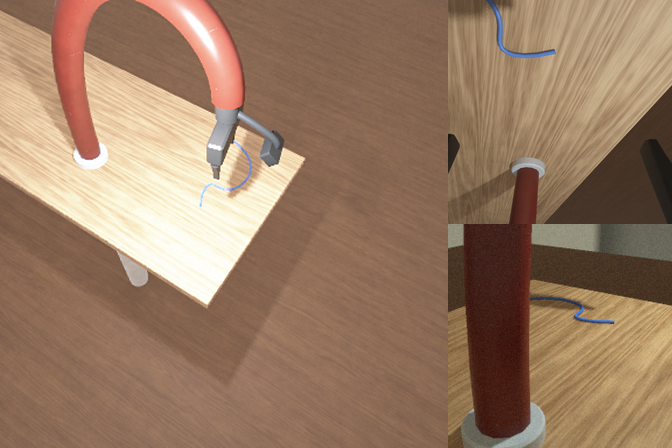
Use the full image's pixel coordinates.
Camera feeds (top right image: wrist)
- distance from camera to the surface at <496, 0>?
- 23.3 cm
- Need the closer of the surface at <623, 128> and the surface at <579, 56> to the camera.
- the surface at <579, 56>
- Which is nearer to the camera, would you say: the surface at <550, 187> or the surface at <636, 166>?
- the surface at <550, 187>
